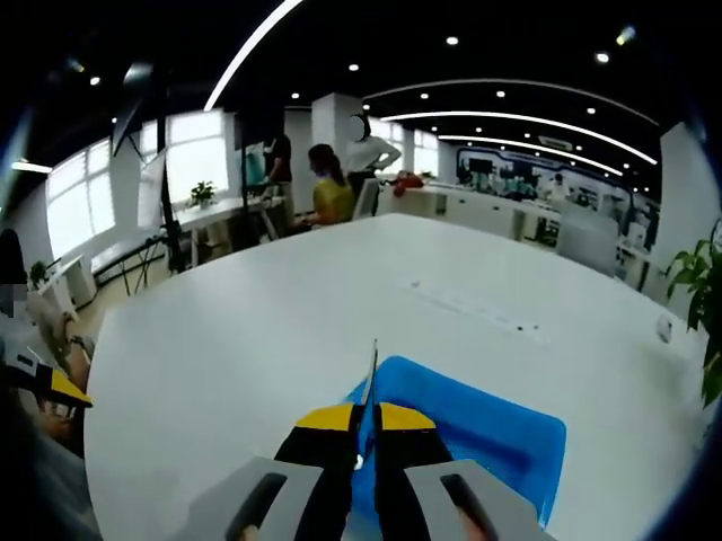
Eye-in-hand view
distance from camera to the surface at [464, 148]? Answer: ~505 centimetres.
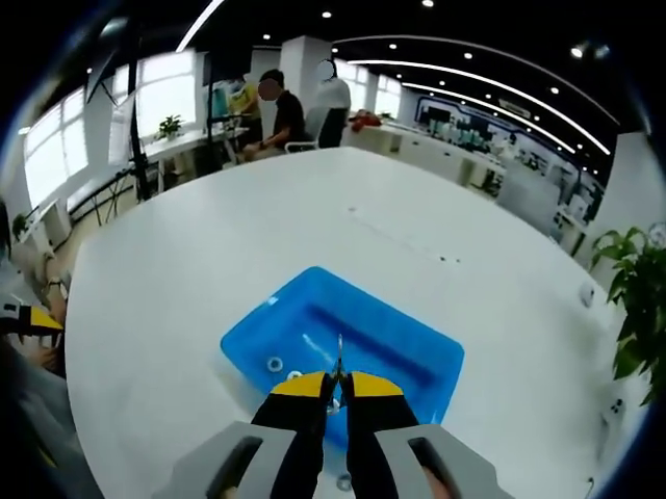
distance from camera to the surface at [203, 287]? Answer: ~24 centimetres.
